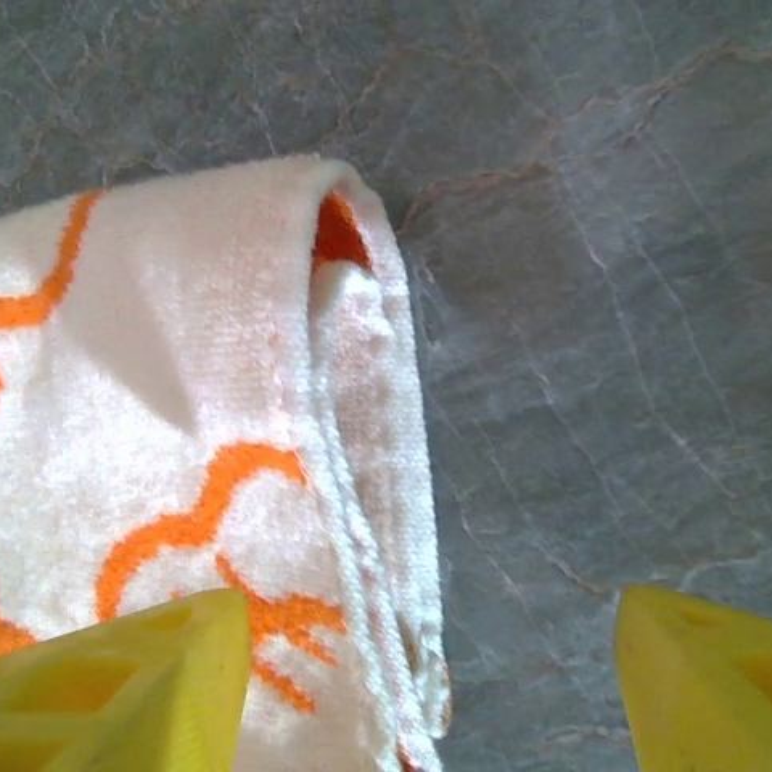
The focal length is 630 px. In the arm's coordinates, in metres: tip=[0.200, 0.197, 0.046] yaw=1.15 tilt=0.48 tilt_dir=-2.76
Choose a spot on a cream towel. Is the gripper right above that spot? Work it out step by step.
Cream towel: at (163, 381)
Going straight down, the gripper lands at: (490, 540)
Gap right in the picture ≈ -0.055 m
Gap up in the picture ≈ 0.032 m
Picture right, in the arm's axes = (cos(yaw), sin(yaw)) = (cos(1.15), sin(1.15)) = (0.408, 0.913)
Picture up, in the arm's axes = (-sin(yaw), cos(yaw)) = (-0.913, 0.408)
Move = gap right * picture right + gap up * picture up = -0.055 * (0.408, 0.913) + 0.032 * (-0.913, 0.408) = (-0.052, -0.037) m
Goal = tip + move = (0.200, 0.197) + (-0.052, -0.037) = (0.148, 0.160) m
Length of the move = sqrt((-0.052)^2 + (-0.037)^2) = 0.064 m
Lined up (within 0.02 m)? 0.064 >= 0.02, so no
